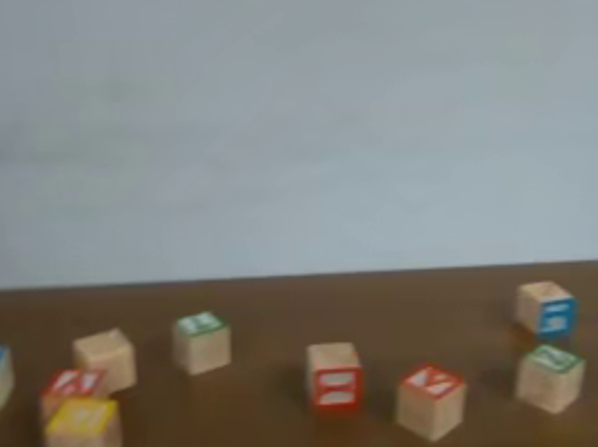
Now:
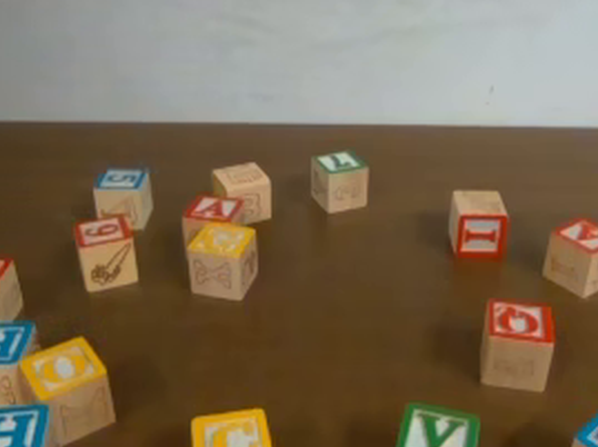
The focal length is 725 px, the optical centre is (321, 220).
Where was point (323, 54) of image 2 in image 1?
[182, 216]
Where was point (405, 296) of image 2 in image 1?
out of view
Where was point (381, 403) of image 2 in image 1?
out of view
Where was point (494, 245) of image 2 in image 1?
[350, 396]
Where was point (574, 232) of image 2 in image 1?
[420, 379]
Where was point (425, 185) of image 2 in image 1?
[285, 337]
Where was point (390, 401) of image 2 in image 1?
out of view
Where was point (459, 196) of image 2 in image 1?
[314, 351]
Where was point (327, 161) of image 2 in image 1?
[189, 323]
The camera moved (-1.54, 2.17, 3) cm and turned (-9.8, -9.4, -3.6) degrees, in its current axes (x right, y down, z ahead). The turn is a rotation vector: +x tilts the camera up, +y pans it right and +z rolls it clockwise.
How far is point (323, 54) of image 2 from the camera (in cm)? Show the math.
Match in image 1: (182, 216)
Lens distortion: small
Without the rotation = (182, 216) rotated by (9.8, 9.4, 3.6) degrees = (306, 87)
Shift in y = 87 - 54 = 33 px
Pixels from centre = 87 - 220 = -133 px
Depth = (focal length * move down - pixels from centre * move ahead) / shift = (725 * 2.17 - (-133) * 3) / 33 = (1573.25 - (-399)) / 33 = 1972.25 / 33 = 59.8 cm
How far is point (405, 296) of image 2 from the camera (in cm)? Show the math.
Match in image 1: out of view, so can't triangulate
Depth ≈ 41.3 cm
